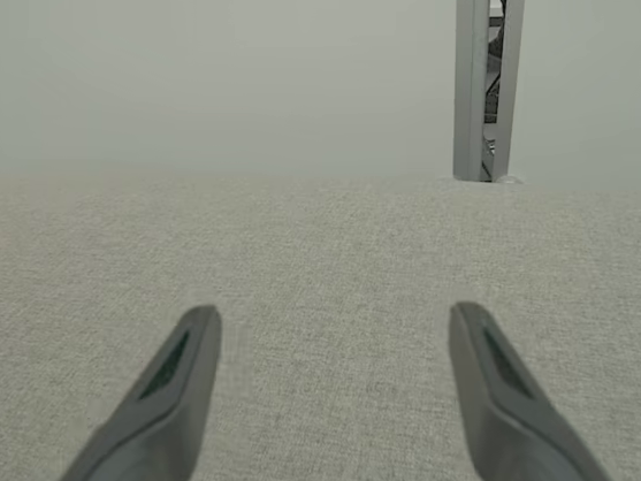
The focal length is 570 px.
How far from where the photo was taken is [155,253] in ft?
1.071

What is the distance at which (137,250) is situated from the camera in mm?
334

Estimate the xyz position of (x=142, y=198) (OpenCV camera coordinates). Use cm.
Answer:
(-13.0, -3.0, 40.8)

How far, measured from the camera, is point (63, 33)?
73.0 centimetres

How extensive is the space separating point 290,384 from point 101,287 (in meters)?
0.134

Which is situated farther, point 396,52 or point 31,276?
point 396,52

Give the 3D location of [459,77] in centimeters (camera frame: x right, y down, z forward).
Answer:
(15.4, -18.1, 62.7)

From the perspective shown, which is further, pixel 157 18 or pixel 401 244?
pixel 157 18

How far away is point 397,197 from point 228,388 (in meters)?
0.191

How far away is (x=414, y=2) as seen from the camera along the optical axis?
59.8 cm

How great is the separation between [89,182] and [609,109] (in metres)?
0.530

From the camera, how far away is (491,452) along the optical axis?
0.080m

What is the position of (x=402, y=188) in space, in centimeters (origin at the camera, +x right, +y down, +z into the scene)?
(5.5, -3.5, 38.8)

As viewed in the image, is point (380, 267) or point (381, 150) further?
point (381, 150)

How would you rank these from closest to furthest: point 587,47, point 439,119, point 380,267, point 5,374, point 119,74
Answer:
point 5,374 < point 380,267 < point 587,47 < point 439,119 < point 119,74

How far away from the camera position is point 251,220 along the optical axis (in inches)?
14.03

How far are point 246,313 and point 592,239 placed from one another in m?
0.187

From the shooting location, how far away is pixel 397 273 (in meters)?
0.286

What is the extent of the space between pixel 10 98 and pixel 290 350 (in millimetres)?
760

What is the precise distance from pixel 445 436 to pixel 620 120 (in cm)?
53.7

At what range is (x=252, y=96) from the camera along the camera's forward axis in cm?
70.4

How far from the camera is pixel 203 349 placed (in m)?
0.091

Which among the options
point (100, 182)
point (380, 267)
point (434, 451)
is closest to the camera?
point (434, 451)
